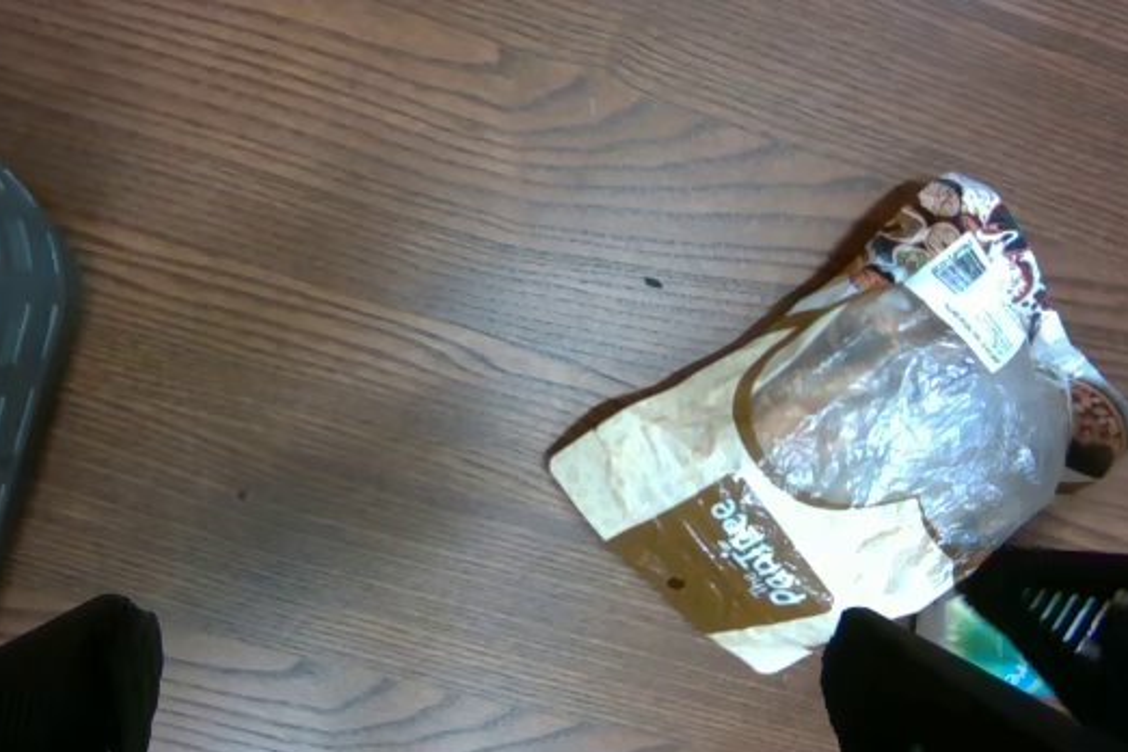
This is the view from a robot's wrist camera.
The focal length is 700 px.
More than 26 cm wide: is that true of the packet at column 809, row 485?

Nope.

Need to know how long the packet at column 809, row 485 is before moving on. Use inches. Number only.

8.1

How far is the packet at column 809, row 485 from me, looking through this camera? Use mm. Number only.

280

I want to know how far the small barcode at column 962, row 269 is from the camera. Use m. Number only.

0.288

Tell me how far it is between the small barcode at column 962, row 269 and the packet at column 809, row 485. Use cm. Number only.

11.2

